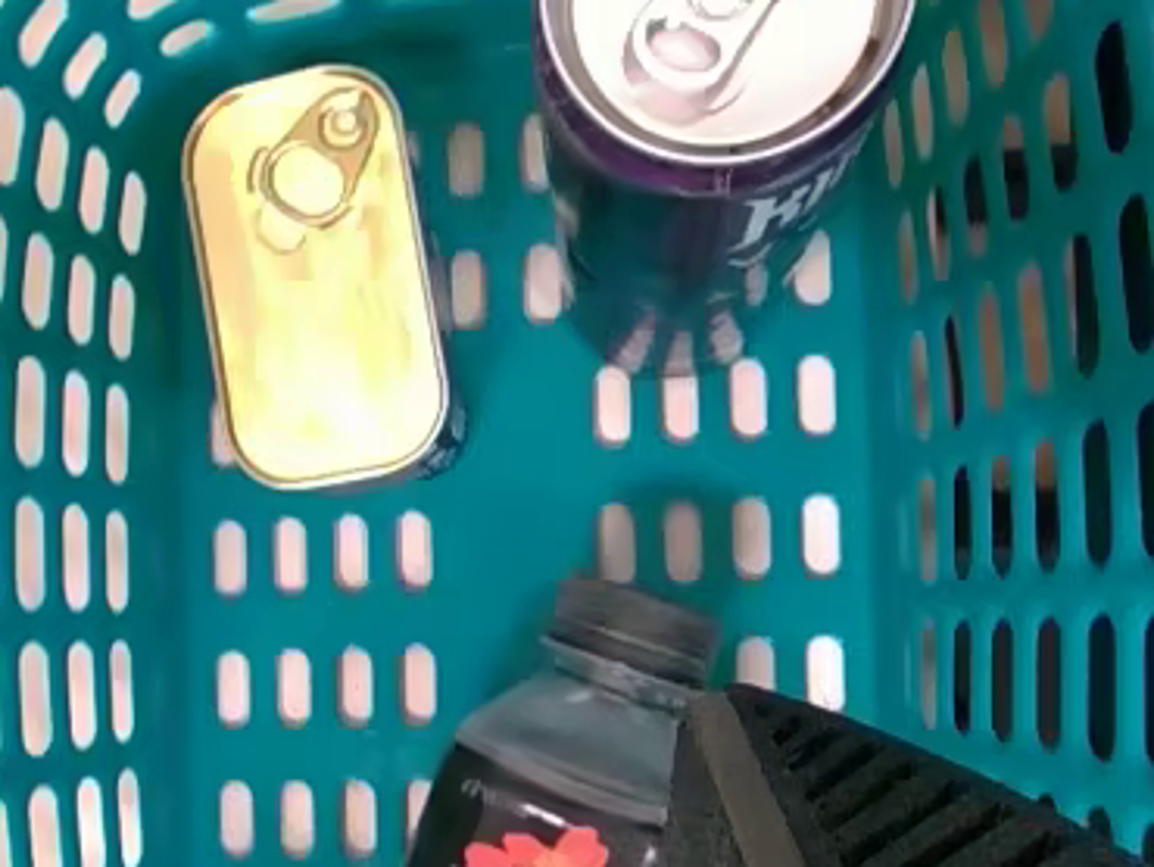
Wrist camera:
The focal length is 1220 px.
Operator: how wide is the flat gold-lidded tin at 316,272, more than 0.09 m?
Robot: no
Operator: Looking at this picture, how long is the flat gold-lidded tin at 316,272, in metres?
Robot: 0.102 m
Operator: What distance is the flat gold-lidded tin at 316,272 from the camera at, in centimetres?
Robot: 29.5 cm
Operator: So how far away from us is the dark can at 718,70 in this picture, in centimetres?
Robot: 18.1 cm
